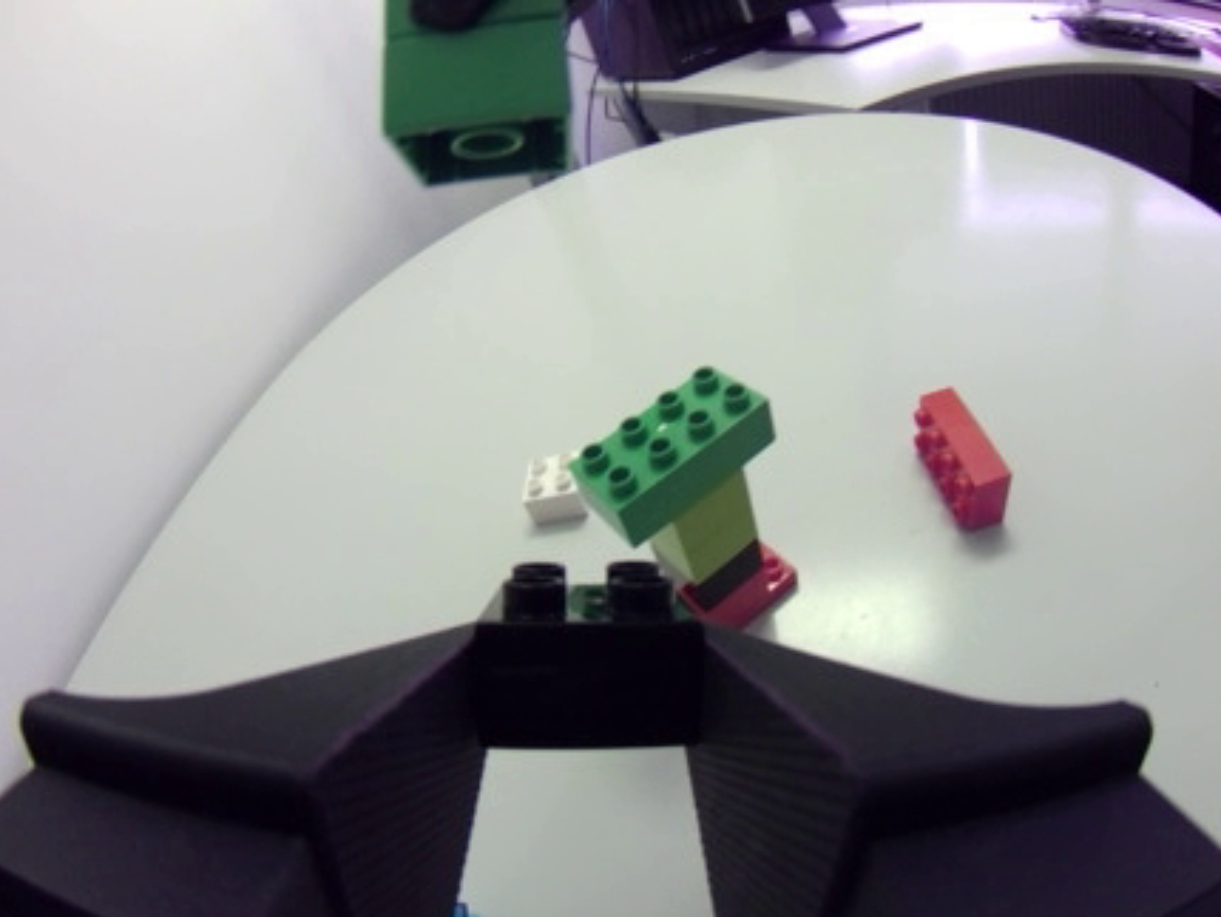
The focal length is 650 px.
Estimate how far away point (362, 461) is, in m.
0.459
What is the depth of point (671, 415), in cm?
21.1
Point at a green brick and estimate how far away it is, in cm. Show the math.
Position in the image: (674, 452)
Edges: (595, 507), (758, 394)
Apparent size = √((758 - 595)² + (507 - 394)²) = 198 px
True size ≈ 6.4 cm
Depth = focal length × true size / apparent size = 650 × 6.4 / 198 = 21.0 cm
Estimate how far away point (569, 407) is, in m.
0.417
